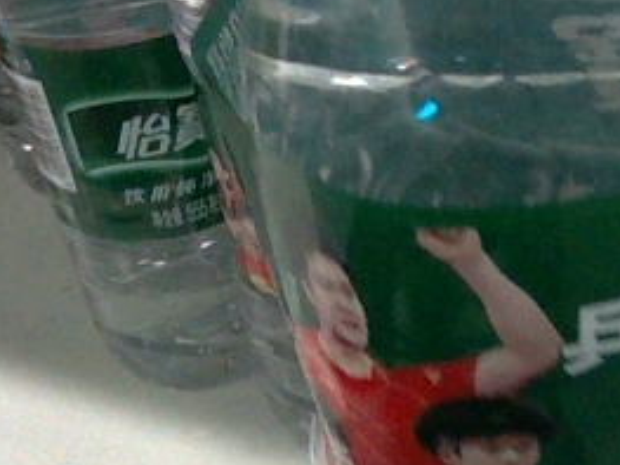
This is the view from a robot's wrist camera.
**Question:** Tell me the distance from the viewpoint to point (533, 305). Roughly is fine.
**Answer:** about 7 cm

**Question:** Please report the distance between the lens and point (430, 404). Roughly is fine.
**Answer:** about 8 cm

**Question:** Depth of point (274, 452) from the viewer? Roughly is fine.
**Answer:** about 27 cm

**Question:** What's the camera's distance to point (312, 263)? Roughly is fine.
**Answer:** about 8 cm

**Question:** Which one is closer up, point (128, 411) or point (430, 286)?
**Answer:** point (430, 286)

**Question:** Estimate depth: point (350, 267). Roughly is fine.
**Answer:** about 7 cm

